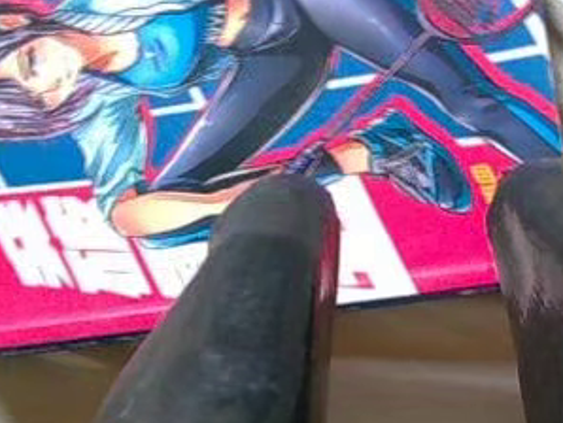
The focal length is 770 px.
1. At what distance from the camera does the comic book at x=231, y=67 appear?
I'd say 0.251 m.
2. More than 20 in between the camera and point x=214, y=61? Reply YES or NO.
NO
